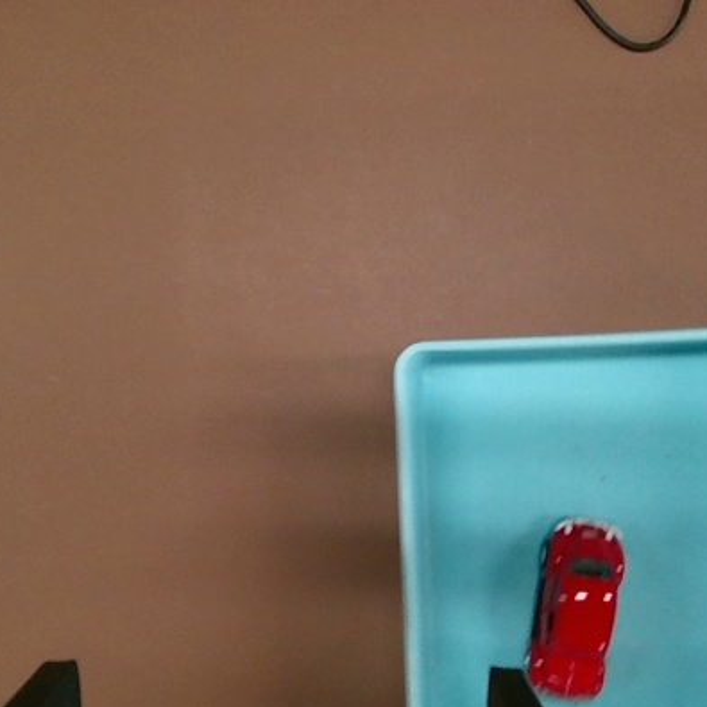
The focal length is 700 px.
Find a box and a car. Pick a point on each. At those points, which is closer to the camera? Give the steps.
Box: pixel (407, 539), depth ~ 34.3 cm
Car: pixel (580, 611), depth ~ 39.7 cm
Comparison: 34.3 < 39.7
Closer to the camera: box
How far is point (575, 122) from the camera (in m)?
0.399
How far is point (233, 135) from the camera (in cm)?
42.7
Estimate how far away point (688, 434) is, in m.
0.412
